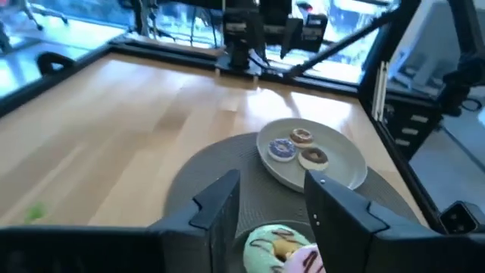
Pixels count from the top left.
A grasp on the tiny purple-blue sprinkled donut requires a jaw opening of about 50 millimetres.
